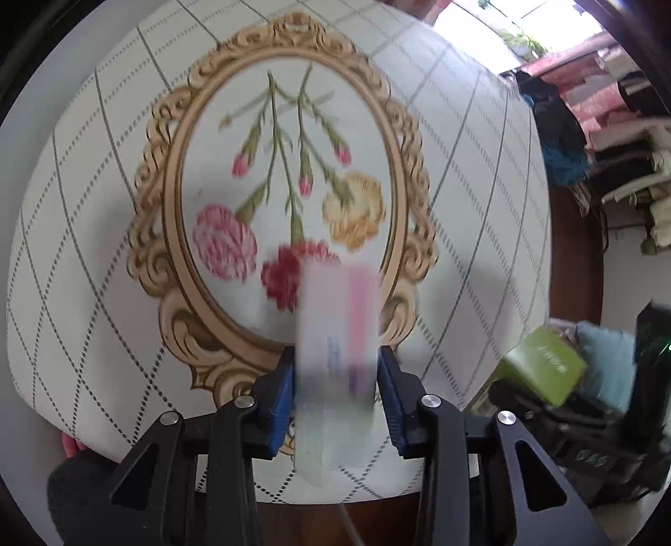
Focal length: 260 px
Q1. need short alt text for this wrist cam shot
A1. A black gripper holds a pale item over a round table with a floral, gold-framed design.

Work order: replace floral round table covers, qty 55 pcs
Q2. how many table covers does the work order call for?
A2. 55 pcs

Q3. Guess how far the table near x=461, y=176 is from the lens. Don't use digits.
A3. eighteen centimetres

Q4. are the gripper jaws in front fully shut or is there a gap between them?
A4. gap between them

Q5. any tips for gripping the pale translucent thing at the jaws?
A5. squeeze gently, keep it level

